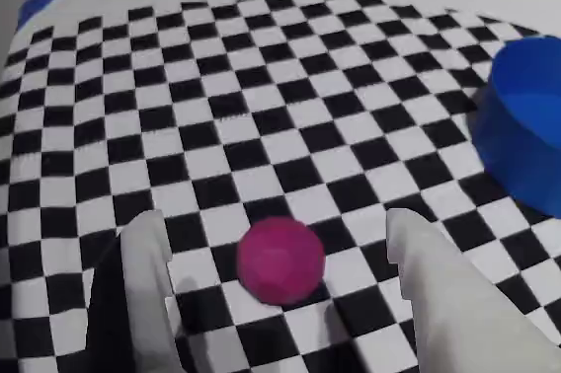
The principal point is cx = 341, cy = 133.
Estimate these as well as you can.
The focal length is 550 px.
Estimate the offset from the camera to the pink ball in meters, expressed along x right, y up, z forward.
[-0.022, -0.044, 0.192]
